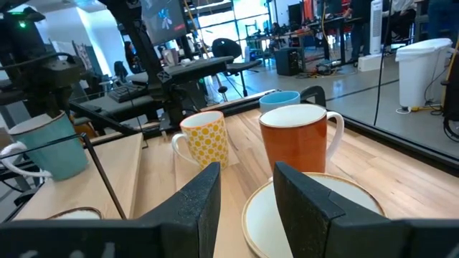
**Splitting the image with a vertical line between the yellow-patterned mug at (x=203, y=126) and the reddish-brown mug at (x=294, y=122), is the yellow-patterned mug at (x=203, y=126) in the right or left part?**
Left

**From the camera's view, which side of the gripper, left or right, is the same side the yellow-patterned mug at (x=203, y=126) is on?**
Left

